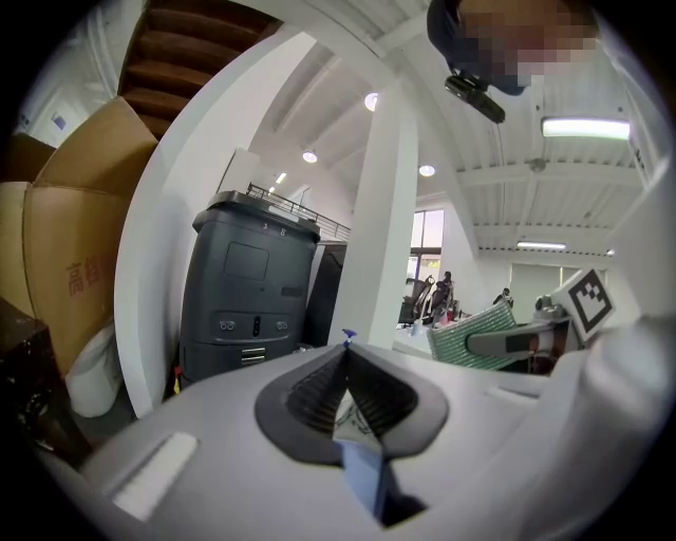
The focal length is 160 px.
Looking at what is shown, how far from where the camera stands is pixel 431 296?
223.5 cm

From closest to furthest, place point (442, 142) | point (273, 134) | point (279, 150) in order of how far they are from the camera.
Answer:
point (442, 142)
point (273, 134)
point (279, 150)

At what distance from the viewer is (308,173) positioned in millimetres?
5065

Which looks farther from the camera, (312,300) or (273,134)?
(273,134)

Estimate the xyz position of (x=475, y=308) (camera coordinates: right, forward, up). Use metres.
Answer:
(4.201, 4.014, -1.243)

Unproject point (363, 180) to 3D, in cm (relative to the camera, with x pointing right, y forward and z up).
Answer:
(12.0, 78.2, 47.4)

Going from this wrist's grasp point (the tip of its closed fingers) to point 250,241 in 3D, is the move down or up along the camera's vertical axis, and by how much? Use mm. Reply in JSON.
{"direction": "up", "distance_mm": 155}

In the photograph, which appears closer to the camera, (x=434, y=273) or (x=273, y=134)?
(x=273, y=134)

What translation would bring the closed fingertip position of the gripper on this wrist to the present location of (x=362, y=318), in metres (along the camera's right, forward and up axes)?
(0.078, 0.508, -0.149)

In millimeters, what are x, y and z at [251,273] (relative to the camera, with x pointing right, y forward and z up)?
(-342, 559, -18)

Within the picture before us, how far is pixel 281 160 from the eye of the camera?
4.364 meters

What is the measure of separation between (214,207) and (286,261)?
357 millimetres

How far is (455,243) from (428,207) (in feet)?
5.838

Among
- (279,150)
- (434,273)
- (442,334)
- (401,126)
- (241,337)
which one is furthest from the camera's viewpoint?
(434,273)

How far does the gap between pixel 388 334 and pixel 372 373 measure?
2.132 feet

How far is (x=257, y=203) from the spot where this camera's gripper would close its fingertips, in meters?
0.572

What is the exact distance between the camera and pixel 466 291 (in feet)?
14.253

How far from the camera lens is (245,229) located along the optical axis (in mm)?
531

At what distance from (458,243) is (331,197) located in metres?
4.977

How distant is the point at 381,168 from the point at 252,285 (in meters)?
0.790

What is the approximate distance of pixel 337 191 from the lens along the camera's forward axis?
5887mm

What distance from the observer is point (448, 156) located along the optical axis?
1445mm

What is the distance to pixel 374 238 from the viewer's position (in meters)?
0.655

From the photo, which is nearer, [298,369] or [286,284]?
[298,369]

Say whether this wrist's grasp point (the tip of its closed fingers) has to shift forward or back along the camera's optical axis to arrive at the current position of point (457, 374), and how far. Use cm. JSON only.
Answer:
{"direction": "back", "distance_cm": 5.5}

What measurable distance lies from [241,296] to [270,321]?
16.8 centimetres

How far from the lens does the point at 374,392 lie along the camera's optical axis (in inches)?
2.94
